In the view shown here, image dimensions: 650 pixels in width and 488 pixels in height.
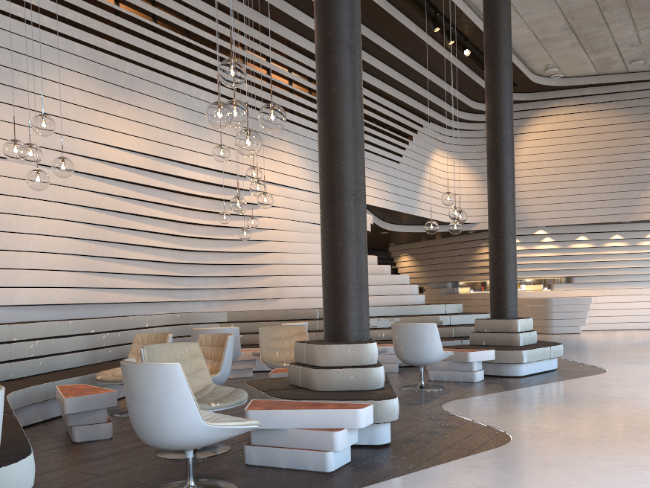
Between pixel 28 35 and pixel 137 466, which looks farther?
pixel 28 35

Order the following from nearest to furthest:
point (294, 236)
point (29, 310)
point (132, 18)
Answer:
point (29, 310) < point (132, 18) < point (294, 236)

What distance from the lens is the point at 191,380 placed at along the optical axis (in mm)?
4860

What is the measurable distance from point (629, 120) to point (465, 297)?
243 inches

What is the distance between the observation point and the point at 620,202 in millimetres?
15838

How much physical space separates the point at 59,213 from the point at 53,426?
2.40 meters

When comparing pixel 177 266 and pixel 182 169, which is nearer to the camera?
pixel 182 169

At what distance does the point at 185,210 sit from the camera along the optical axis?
9.10 m

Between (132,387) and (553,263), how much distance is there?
1536cm

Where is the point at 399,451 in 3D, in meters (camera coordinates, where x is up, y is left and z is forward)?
(-1.42, -0.51, 4.37)

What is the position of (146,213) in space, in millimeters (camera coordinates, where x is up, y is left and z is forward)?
(378, 2234, 8362)

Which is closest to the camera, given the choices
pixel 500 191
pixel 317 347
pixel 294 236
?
pixel 317 347

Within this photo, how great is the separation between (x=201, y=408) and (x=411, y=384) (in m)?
4.01

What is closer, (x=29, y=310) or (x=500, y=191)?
(x=29, y=310)

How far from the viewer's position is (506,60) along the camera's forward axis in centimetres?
914

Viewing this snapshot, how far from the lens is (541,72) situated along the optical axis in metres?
15.6

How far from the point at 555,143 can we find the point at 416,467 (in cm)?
1406

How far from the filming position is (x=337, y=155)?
5212 mm

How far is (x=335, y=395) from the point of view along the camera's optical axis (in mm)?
4681

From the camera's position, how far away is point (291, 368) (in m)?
5.30

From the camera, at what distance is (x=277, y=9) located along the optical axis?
1027cm

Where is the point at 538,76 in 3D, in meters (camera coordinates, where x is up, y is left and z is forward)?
(3.88, -4.99, 15.75)

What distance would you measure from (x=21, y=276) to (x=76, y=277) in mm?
760
